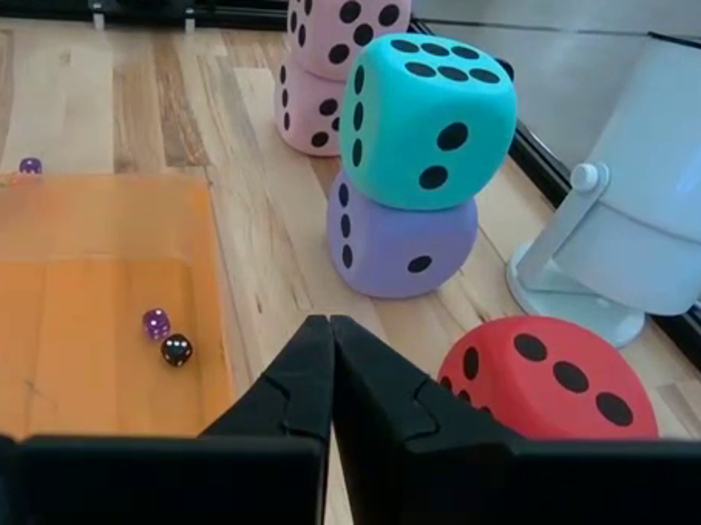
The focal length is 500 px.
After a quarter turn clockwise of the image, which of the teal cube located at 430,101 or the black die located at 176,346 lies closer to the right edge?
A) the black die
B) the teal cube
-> B
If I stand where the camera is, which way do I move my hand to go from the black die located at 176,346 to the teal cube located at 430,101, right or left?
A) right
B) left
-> A
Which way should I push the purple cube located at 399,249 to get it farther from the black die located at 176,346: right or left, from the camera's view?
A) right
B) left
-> A
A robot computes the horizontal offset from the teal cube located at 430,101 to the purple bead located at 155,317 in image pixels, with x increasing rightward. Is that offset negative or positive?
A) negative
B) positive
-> A
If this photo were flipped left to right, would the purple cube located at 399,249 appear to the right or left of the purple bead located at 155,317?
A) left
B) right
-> A
